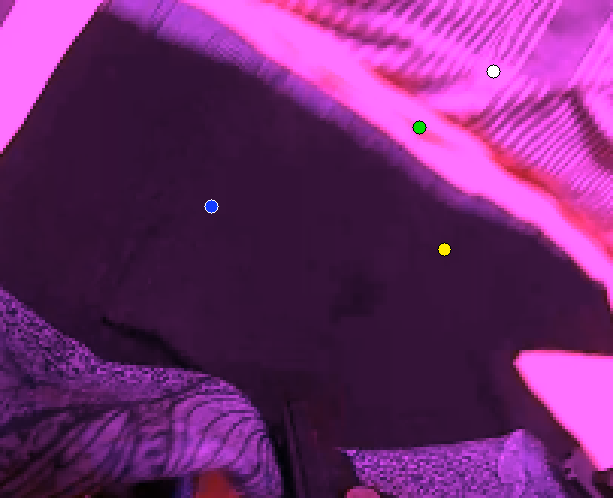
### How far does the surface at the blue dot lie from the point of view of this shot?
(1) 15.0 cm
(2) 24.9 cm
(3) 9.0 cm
(2)

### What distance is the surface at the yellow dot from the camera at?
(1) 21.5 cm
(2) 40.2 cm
(2)

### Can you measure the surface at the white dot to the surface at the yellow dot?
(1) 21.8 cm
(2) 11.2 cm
(1)

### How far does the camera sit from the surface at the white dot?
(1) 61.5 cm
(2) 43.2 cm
(2)

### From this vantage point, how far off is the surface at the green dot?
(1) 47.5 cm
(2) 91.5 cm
(1)

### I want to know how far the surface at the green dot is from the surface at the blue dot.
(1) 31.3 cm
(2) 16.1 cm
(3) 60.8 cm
(1)

